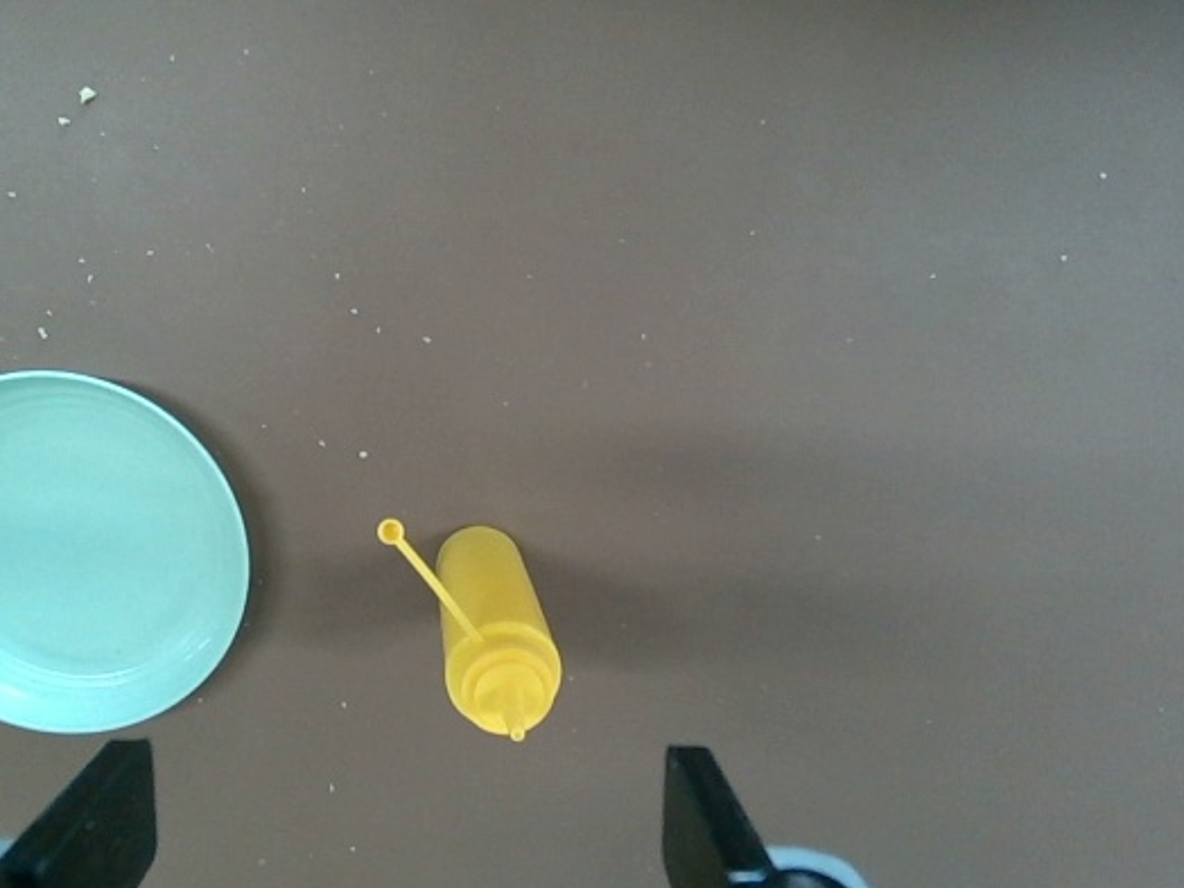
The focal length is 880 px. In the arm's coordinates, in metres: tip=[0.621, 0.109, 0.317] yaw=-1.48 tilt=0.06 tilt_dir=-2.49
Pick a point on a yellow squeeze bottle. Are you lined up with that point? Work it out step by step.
Yellow squeeze bottle: pixel (502, 658)
Spot straight below the gripper: (432, 461)
Offset right in the picture: about 0.027 m
Offset up in the picture: about -0.053 m
Picture right, in the arm's axes = (cos(yaw), sin(yaw)) = (cos(-1.48), sin(-1.48)) = (0.091, -0.996)
Picture up, in the arm's axes = (-sin(yaw), cos(yaw)) = (0.996, 0.091)
Move = offset right * picture right + offset up * picture up = 0.027 * (0.091, -0.996) + (-0.053) * (0.996, 0.091) = (-0.050, -0.032) m
New position = tip + move = (0.621, 0.109) + (-0.050, -0.032) = (0.571, 0.077) m
Length of the move = sqrt((-0.050)^2 + (-0.032)^2) = 0.059 m
Lined up (within 0.02 m)? 0.059 >= 0.02, so no
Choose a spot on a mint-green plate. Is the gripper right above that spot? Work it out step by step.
Mint-green plate: pixel (55, 545)
Spot straight below the gripper: (432, 461)
Offset right in the picture: about -0.206 m
Offset up in the picture: about -0.043 m
Picture right, in the arm's axes = (cos(yaw), sin(yaw)) = (cos(-1.48), sin(-1.48)) = (0.091, -0.996)
Picture up, in the arm's axes = (-sin(yaw), cos(yaw)) = (0.996, 0.091)
Move = offset right * picture right + offset up * picture up = -0.206 * (0.091, -0.996) + (-0.043) * (0.996, 0.091) = (-0.062, 0.201) m
New position = tip + move = (0.621, 0.109) + (-0.062, 0.201) = (0.559, 0.310) m
Length of the move = sqrt((-0.062)^2 + 0.201^2) = 0.210 m
Lined up (within 0.02 m)? 0.210 >= 0.02, so no
